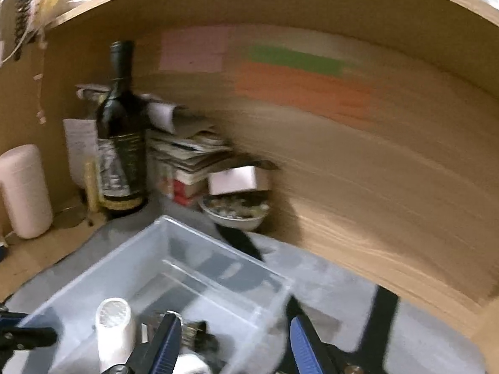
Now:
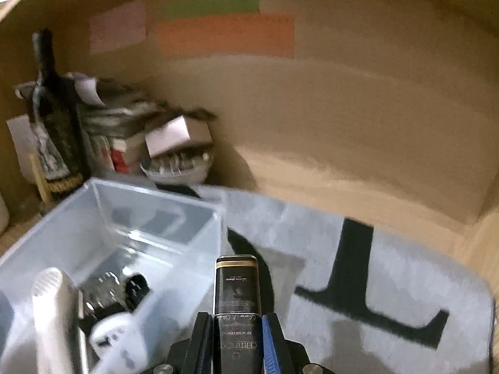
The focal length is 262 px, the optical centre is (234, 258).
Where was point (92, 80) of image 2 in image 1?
[168, 107]
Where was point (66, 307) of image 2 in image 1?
[132, 339]
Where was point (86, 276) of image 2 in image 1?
[145, 307]
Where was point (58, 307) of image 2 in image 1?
[125, 340]
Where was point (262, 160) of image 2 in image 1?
[313, 217]
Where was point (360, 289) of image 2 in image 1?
[381, 353]
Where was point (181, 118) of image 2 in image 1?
[249, 168]
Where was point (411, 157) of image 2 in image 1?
[444, 239]
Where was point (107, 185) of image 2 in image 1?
[177, 225]
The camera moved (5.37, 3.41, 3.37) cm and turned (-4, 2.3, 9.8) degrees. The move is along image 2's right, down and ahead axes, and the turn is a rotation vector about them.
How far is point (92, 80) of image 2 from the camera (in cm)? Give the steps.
Same point in image 1: (168, 107)
Lens distortion: too large to triangulate
Estimated depth ≈ 25.4 cm
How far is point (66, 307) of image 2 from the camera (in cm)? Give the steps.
Same point in image 1: (132, 339)
Lens distortion: too large to triangulate
Estimated depth ≈ 18.9 cm
